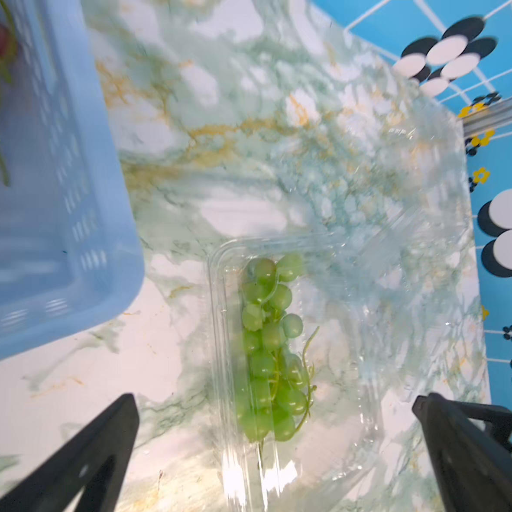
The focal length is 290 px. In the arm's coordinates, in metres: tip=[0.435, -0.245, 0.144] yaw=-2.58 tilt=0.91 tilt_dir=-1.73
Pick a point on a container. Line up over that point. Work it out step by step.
Container: pixel (291, 479)
Going straight down, the gripper lands at: (147, 353)
Error right in the image ≈ 0.129 m
Error up in the image ≈ -0.114 m
Image right, in the arm's axes = (cos(yaw), sin(yaw)) = (cos(-2.58), sin(-2.58)) = (-0.846, -0.533)
Image up, in the arm's axes = (-sin(yaw), cos(yaw)) = (0.533, -0.846)
Move = error right × image right + error up × image up = 0.129 × (-0.846, -0.533) + (-0.114) × (0.533, -0.846) = (-0.170, 0.028) m
Goal = tip + move = (0.435, -0.245) + (-0.170, 0.028) = (0.265, -0.217) m
Distance to move = √((-0.170)² + 0.028²) = 0.172 m
Already lined up (within 0.02 m)? 0.172 ≥ 0.02, so no
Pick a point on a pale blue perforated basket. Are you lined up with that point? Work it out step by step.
Pale blue perforated basket: pixel (31, 267)
Going straight down, the gripper lands at: (147, 353)
Error right in the image ≈ -0.064 m
Error up in the image ≈ 0.050 m
Image right, in the arm's axes = (cos(yaw), sin(yaw)) = (cos(-2.58), sin(-2.58)) = (-0.846, -0.533)
Image up, in the arm's axes = (-sin(yaw), cos(yaw)) = (0.533, -0.846)
Move = error right × image right + error up × image up = -0.064 × (-0.846, -0.533) + 0.050 × (0.533, -0.846) = (0.081, -0.008) m
Goal = tip + move = (0.435, -0.245) + (0.081, -0.008) = (0.516, -0.253) m
Distance to move = √(0.081² + (-0.008)²) = 0.081 m
Lined up (within 0.02 m)? 0.081 ≥ 0.02, so no
